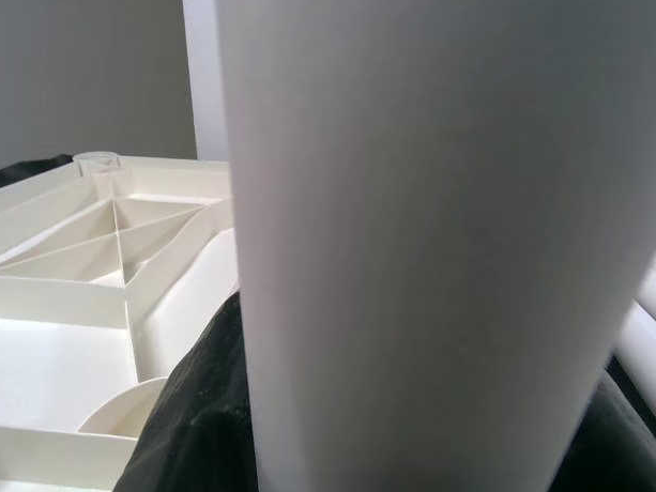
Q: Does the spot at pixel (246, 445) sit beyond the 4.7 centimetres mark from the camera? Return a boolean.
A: true
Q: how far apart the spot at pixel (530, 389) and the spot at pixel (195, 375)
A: 4.6 centimetres
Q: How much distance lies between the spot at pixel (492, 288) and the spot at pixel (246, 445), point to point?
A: 3.9 centimetres
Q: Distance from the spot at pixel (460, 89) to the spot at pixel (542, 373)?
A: 3.7 centimetres
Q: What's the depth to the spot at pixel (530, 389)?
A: 5.5 centimetres
